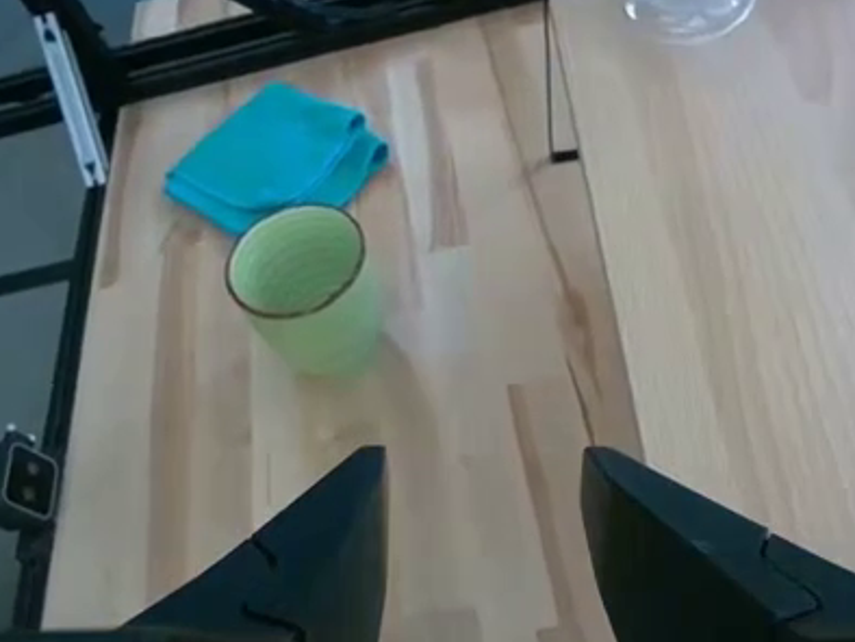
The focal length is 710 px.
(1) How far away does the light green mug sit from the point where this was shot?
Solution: 0.459 metres
